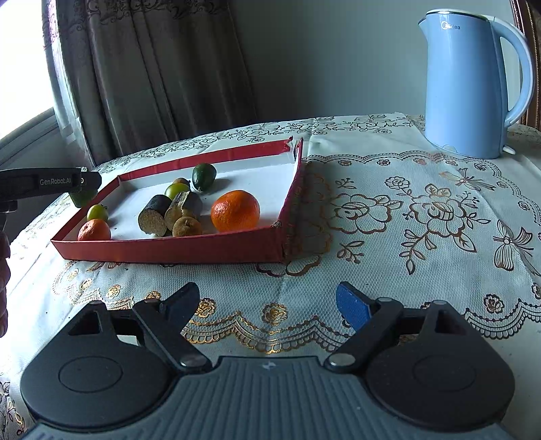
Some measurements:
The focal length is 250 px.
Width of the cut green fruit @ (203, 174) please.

roughly 3.0 cm

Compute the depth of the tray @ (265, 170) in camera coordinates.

roughly 32.9 cm

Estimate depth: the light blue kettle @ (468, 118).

roughly 25.4 cm

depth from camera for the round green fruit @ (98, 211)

roughly 29.7 cm

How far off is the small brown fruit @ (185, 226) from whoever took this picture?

roughly 21.8 cm

